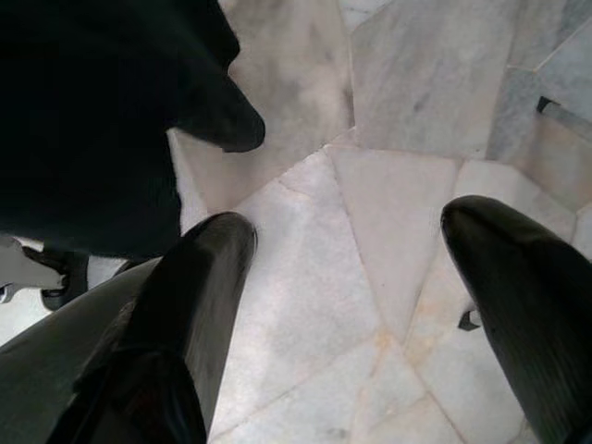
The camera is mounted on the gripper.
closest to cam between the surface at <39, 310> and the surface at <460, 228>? surface at <460, 228>
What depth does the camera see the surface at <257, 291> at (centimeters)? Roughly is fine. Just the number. 65
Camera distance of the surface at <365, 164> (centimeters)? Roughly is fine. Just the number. 65
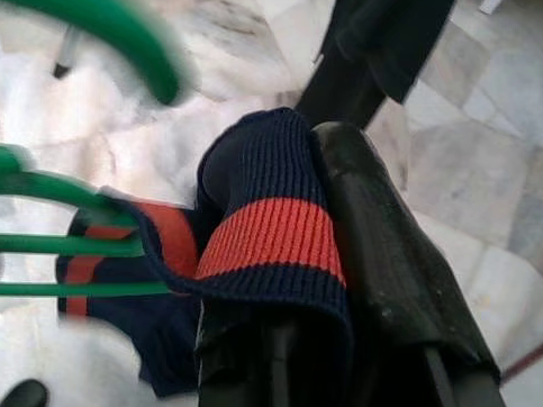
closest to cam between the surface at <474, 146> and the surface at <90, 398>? surface at <90, 398>
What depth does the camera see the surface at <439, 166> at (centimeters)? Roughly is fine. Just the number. 109
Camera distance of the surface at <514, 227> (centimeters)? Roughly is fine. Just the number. 106
